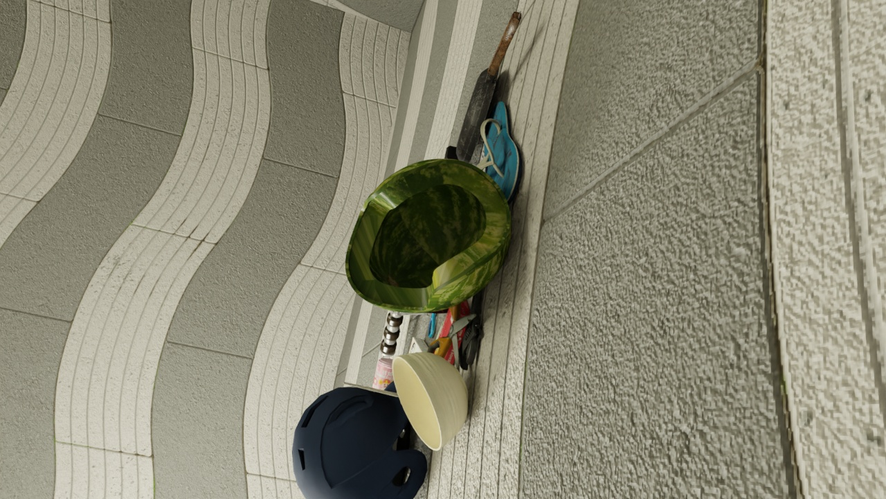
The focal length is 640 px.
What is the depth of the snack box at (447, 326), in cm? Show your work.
Edges: (465, 300), (451, 364)
True span ≈ 11.6 cm
Span in the image = √((465 − 451)² + (364 − 300)²) = 66 px
Distance from the camera = focal length × true span / span in the image = 640 × 11.6 / 66 = 112.5 cm
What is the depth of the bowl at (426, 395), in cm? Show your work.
Edges: (404, 354), (440, 449)
True span ≈ 15.4 cm
Span in the image = √((440 − 404)² + (449 − 354)²) = 102 px
Distance from the camera = focal length × true span / span in the image = 640 × 15.4 / 102 = 96.6 cm
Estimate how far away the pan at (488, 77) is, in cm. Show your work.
Edges: (514, 12), (464, 161)
True span ≈ 29.7 cm
Span in the image = √((514 − 464)² + (161 − 12)²) = 157 px
Distance from the camera = focal length × true span / span in the image = 640 × 29.7 / 157 = 121.1 cm
